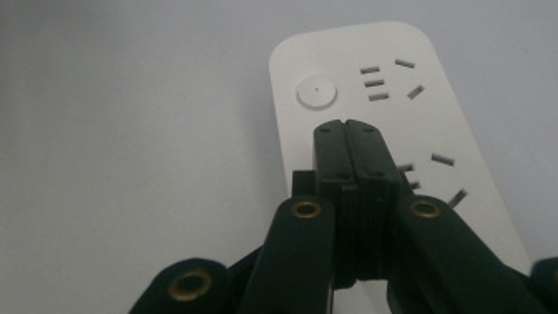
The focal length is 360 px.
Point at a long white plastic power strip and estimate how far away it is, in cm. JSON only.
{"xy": [361, 73], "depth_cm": 14.3}
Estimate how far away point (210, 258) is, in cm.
14.0
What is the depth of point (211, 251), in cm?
14.1
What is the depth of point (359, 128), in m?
0.091
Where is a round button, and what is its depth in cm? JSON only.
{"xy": [316, 88], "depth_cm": 13.8}
